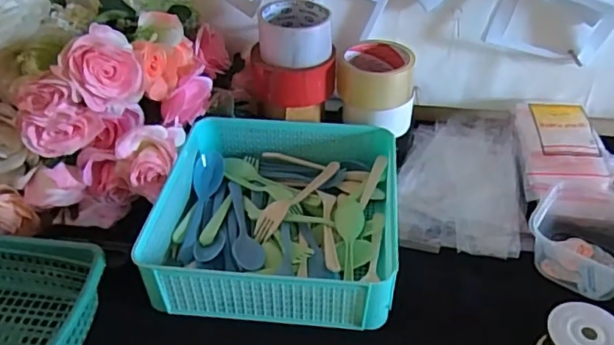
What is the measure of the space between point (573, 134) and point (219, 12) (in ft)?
1.60

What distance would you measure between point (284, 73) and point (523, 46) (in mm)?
311

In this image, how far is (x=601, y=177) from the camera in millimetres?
645

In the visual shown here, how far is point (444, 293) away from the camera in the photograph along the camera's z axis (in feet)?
1.87

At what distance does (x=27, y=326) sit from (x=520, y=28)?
66.8 centimetres

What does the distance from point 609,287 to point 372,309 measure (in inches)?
10.32

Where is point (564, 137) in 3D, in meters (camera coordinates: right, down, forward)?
(0.321, -0.044, 0.676)

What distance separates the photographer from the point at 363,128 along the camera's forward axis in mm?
685

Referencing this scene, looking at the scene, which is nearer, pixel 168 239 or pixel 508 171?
pixel 168 239

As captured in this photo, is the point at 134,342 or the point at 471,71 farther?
the point at 471,71

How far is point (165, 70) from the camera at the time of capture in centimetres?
62.9

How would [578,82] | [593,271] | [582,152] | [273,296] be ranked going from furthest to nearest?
[578,82] → [582,152] → [593,271] → [273,296]

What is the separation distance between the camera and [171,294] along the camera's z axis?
51.9 cm

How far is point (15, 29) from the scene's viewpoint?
1.896 feet

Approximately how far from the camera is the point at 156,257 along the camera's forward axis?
0.56 meters

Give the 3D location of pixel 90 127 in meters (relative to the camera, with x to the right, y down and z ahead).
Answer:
(-0.231, -0.048, 0.588)

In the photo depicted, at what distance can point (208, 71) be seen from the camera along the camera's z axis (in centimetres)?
69.0

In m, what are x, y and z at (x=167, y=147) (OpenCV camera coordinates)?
(-0.155, -0.028, 0.610)

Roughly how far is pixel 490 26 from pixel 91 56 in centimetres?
46.9

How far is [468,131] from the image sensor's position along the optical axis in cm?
76.4

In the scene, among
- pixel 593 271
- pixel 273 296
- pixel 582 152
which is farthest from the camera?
pixel 582 152

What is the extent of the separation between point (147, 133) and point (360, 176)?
10.04 inches

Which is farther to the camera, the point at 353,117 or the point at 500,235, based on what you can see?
the point at 353,117
